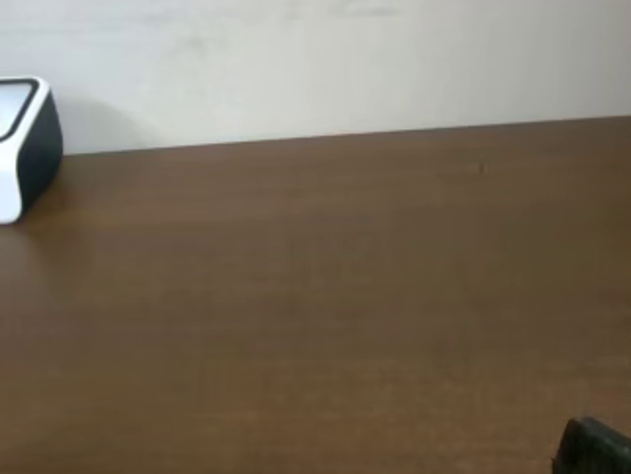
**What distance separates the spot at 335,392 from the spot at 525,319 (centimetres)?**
Straight line: 12.3 cm.

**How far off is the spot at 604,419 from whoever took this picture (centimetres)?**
Around 32.0 cm.

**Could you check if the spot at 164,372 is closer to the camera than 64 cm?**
yes

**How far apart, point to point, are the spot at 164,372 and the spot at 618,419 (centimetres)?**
Approximately 22.9 cm.

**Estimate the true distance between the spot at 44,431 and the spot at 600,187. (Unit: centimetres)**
About 43.0 cm apart.

